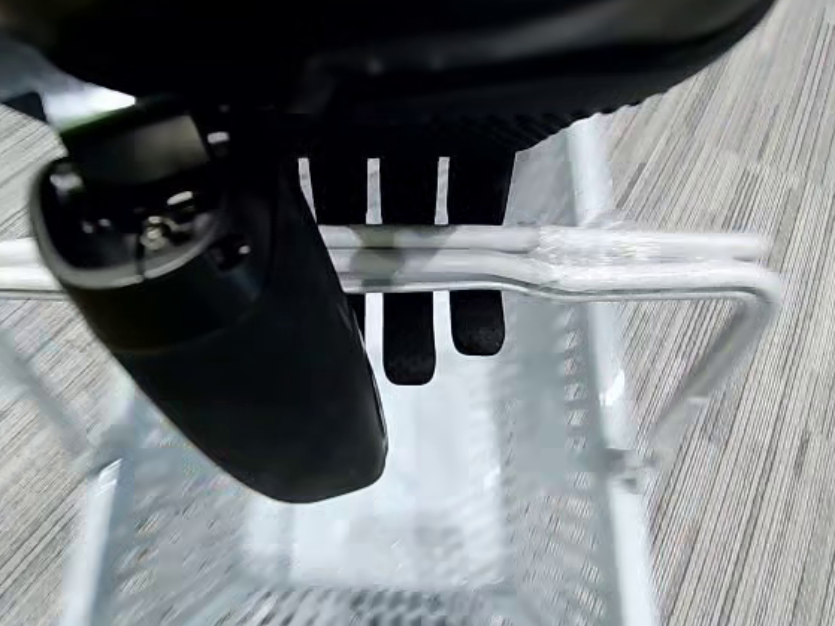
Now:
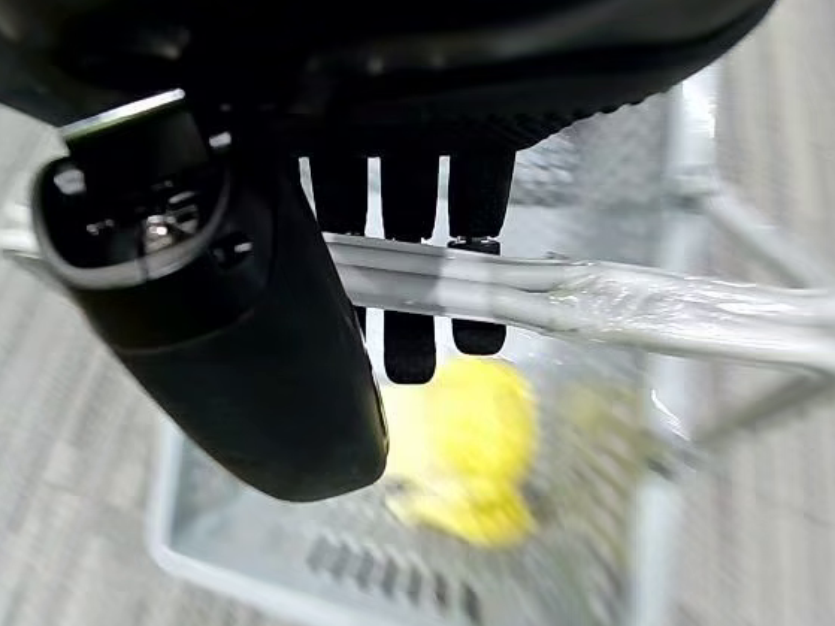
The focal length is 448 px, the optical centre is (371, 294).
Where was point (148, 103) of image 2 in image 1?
moved
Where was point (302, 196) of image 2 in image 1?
on the gripper
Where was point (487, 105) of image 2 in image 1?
on the gripper
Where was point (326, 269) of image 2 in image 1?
on the gripper
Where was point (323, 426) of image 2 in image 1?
on the gripper
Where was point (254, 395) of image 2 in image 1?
on the gripper
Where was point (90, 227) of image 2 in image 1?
on the gripper
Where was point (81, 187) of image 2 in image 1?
on the gripper
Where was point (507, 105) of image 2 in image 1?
on the gripper
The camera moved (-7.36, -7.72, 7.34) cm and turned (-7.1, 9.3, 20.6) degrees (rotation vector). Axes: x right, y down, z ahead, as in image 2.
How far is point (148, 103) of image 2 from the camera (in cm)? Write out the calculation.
Match in image 1: it moved, so can't triangulate
Depth: about 5.3 cm
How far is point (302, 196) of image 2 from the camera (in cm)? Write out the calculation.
Match in image 1: it moves with the camera, so can't triangulate
Depth: about 6.8 cm
